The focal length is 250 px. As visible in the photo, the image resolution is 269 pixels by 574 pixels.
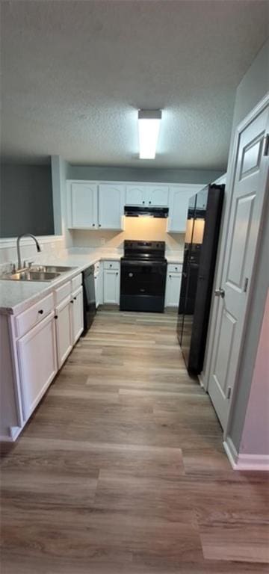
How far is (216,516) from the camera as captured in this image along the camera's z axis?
1.24 metres

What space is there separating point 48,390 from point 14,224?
3.62m

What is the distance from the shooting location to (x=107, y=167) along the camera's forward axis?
13.9 ft

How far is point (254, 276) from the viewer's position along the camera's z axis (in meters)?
1.33

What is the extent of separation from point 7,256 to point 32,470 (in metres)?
1.85

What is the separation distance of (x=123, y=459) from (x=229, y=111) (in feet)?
9.18

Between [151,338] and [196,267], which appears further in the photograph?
[151,338]

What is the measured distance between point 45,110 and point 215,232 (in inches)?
74.5

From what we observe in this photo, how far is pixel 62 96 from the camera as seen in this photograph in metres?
1.98

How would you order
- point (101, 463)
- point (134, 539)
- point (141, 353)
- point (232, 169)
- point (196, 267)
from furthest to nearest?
1. point (141, 353)
2. point (196, 267)
3. point (232, 169)
4. point (101, 463)
5. point (134, 539)

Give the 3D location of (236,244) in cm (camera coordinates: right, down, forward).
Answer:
(68, -29, 163)

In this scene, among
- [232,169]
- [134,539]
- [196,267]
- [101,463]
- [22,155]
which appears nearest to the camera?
[134,539]

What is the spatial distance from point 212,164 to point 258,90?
2.53 metres

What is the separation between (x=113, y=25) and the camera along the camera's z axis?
1.28 metres

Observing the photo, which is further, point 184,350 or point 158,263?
point 158,263

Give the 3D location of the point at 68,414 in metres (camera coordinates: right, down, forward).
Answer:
(-0.50, 0.97, 1.86)

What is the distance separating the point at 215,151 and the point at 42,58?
2298 mm

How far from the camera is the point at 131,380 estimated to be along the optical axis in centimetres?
229

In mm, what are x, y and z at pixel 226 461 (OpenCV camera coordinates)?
(578, 1093, 1535)

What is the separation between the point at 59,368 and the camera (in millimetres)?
2275

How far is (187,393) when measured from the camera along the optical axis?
2.16 meters

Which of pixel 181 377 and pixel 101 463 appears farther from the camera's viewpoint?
pixel 181 377

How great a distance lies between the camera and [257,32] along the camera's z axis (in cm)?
130
